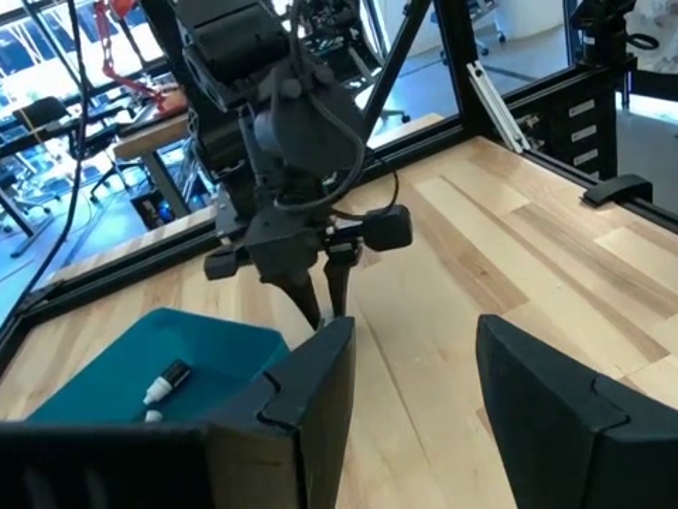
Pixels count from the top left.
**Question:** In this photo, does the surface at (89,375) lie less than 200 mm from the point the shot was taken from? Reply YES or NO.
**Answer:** NO.

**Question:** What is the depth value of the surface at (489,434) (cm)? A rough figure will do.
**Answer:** Approx. 29 cm.

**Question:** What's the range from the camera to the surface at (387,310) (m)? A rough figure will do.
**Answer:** Approx. 0.43 m.

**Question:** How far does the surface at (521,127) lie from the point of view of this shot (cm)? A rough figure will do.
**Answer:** Approx. 69 cm.

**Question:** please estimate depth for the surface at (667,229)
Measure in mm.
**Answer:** Approx. 377 mm.

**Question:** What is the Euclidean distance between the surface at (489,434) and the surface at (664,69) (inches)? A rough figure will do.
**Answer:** Approx. 102 in.

